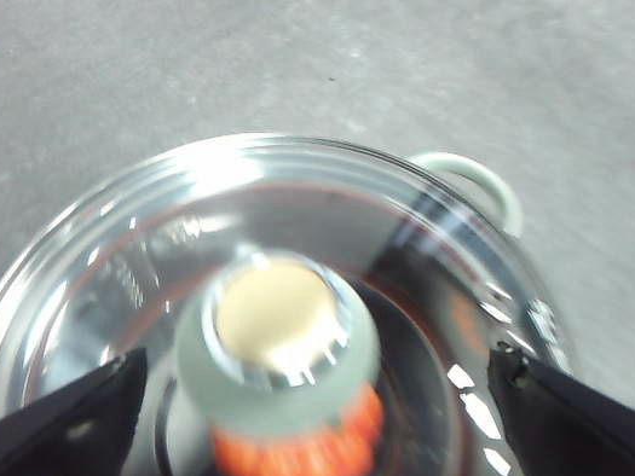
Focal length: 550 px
### What's nearer the camera in this picture, the spot at (217, 28) or the spot at (154, 134)?
The spot at (154, 134).

### Depth ordering question: the spot at (408, 173) in front of the spot at (280, 64) relative to the camera?
Yep.

### How far from the camera would you say the spot at (348, 413) is? Give it in cm.
Roughly 18.9 cm.

